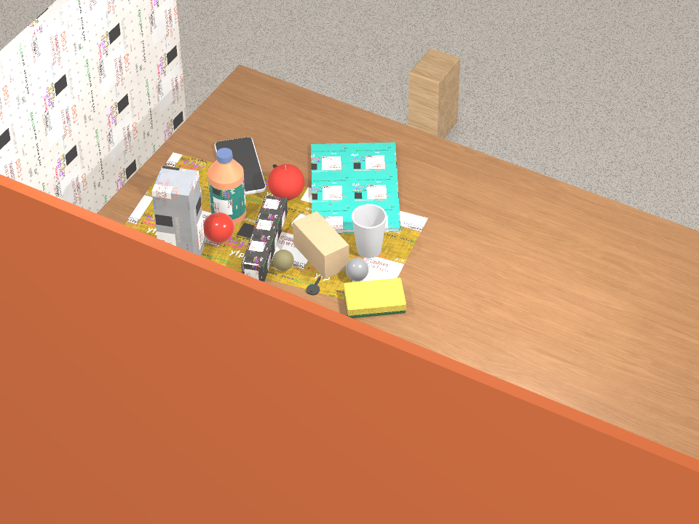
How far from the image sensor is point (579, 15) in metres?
5.610

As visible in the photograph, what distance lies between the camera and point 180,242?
11.477 feet

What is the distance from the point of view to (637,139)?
5217 millimetres

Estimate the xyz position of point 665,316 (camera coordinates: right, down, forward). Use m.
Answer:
(0.577, 0.099, 3.449)

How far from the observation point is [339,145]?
377.1 cm

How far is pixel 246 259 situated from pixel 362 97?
192.0cm

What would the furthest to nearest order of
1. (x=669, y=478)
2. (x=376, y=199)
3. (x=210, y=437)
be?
(x=376, y=199)
(x=210, y=437)
(x=669, y=478)

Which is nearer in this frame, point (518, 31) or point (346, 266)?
point (346, 266)

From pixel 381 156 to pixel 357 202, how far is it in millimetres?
143

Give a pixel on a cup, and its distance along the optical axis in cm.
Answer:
(369,229), 349.4 cm

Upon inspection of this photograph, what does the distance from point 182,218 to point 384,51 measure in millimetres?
2153

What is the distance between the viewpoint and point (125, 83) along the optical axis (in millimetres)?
3898

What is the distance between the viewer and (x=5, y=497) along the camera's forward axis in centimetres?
368.9

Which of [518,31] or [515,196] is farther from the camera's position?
[518,31]

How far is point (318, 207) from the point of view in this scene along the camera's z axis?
364.6 cm

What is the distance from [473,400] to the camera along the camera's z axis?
273.9 cm

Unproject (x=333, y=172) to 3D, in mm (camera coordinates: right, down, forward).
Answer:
(-32, -177, 3716)

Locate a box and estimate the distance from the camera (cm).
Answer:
(320, 244), 349.8 cm

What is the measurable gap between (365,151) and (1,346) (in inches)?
33.80
